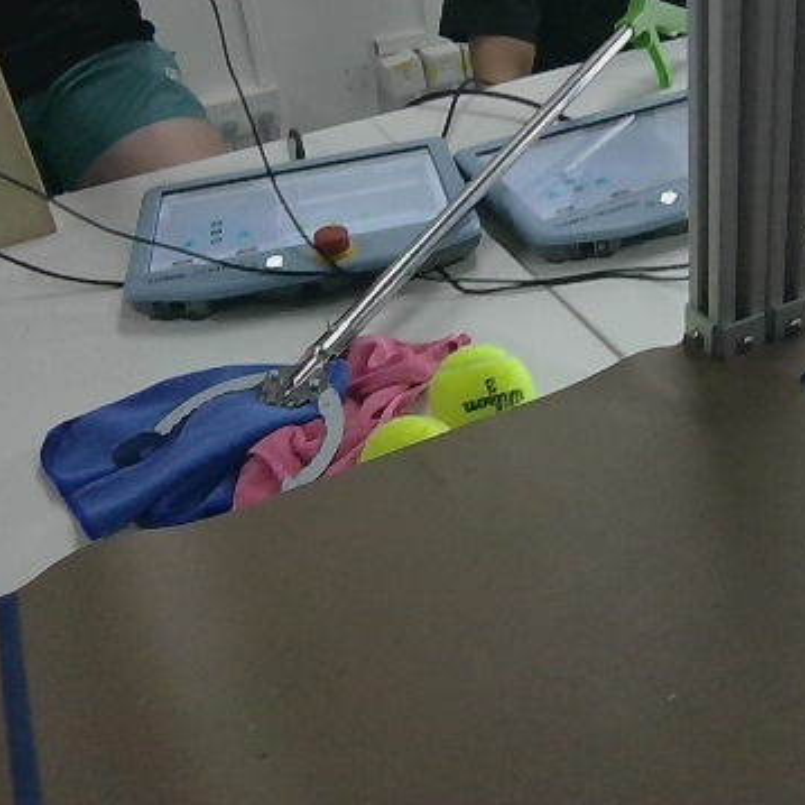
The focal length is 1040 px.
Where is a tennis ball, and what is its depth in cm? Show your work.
Pixel: (478, 380)
Opposite edges: (429, 401), (523, 363)
Size in the image = √((523 - 429)² + (401 - 363)²) = 101 px
Real size ≈ 6.4 cm
Depth = focal length × real size / size in the image = 1040 × 6.4 / 101 = 65.9 cm
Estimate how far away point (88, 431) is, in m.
0.724
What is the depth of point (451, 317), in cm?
82.4
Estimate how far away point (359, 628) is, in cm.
43.5
